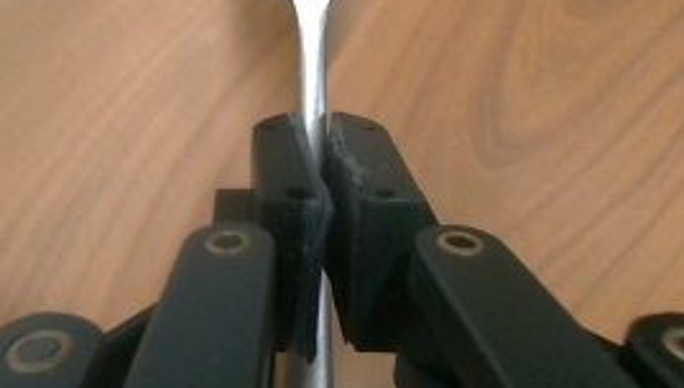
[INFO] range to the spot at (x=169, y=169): 12 cm
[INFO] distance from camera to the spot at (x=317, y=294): 9 cm
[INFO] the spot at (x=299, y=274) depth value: 9 cm
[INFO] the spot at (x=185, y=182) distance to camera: 12 cm
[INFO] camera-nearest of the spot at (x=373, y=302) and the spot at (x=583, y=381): the spot at (x=583, y=381)
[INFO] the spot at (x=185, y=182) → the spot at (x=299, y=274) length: 5 cm
